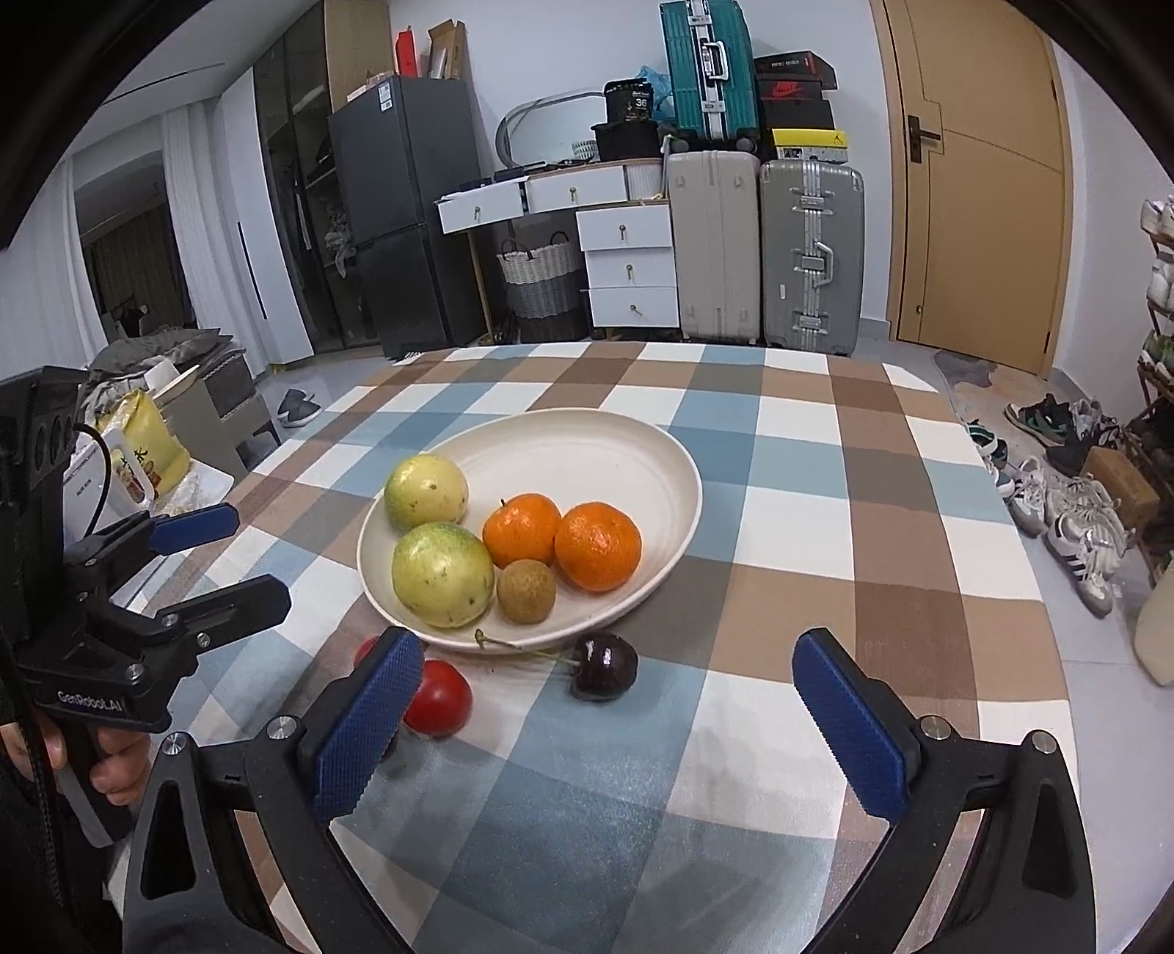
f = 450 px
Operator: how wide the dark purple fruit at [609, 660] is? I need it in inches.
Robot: 0.9 in.
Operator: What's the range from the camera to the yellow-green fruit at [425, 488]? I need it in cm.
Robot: 23.6 cm.
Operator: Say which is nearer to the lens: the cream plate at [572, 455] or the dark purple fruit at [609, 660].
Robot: The dark purple fruit.
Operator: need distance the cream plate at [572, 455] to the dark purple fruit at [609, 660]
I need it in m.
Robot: 0.169 m.
